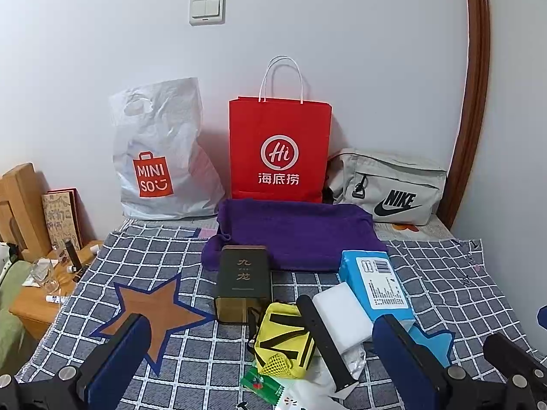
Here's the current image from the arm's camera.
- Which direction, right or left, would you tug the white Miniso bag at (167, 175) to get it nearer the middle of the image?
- right
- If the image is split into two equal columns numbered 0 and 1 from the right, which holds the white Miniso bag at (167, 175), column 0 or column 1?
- column 1
